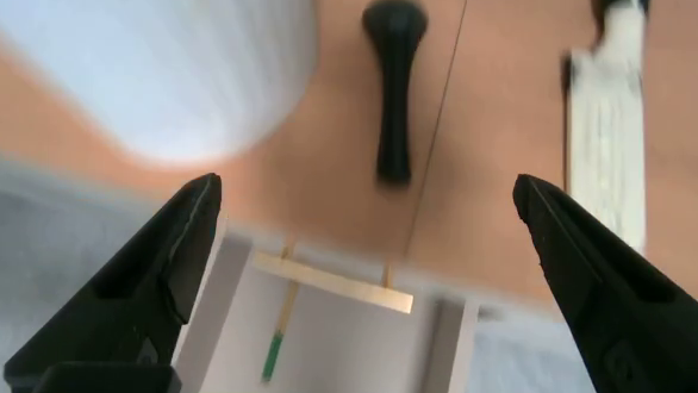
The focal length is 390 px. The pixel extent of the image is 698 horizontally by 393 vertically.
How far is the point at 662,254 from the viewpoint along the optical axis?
0.21 m

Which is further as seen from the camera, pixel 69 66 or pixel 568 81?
pixel 568 81

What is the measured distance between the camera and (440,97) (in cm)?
23.4

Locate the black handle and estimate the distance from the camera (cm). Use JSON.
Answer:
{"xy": [392, 87], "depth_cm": 22.6}

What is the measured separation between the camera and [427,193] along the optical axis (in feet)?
0.70

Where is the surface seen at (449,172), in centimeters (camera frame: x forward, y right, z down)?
(21.7, 5.6, -1.4)

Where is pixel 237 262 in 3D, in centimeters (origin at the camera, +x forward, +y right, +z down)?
(58.7, -16.9, 9.9)

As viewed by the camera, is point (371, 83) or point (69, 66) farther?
point (371, 83)

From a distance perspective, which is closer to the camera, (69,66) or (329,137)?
(69,66)

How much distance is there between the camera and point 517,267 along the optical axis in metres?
0.20

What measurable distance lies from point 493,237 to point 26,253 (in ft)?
3.95

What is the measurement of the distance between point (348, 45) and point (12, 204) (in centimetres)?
120.1

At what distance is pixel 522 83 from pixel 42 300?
117.5 centimetres

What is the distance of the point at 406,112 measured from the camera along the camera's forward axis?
8.89 inches

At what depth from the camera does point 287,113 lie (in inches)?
8.82

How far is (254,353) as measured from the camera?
601 mm

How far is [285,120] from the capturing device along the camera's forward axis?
8.76 inches

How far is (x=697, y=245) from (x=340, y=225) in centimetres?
19.1

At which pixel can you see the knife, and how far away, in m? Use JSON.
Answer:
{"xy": [612, 135], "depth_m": 0.218}

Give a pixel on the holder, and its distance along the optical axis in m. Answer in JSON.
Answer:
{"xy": [188, 62], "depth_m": 0.169}
